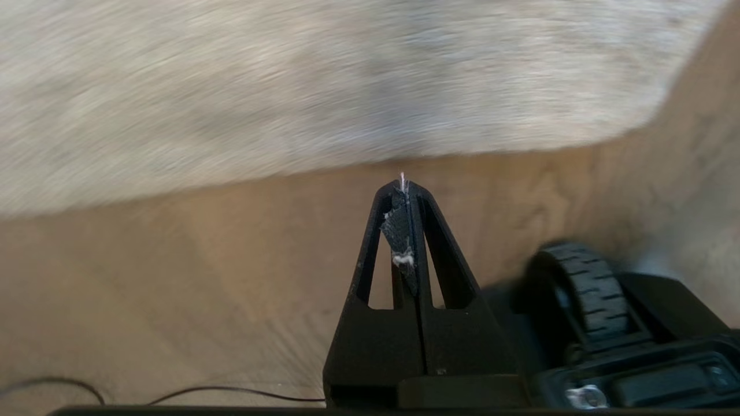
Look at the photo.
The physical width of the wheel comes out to 0.072 meters.
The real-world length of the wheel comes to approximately 0.131 meters.
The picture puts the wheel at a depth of 0.454 meters.
